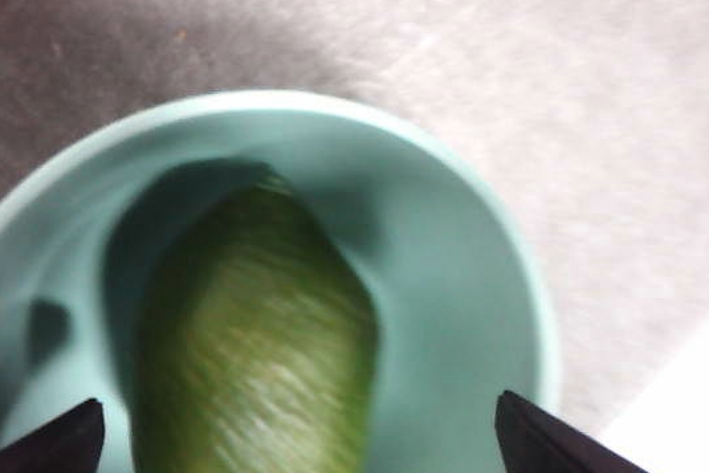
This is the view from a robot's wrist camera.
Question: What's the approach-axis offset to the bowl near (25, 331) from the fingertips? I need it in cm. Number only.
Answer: 1.5

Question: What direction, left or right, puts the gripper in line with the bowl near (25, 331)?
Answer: left

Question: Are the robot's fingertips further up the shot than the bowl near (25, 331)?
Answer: no

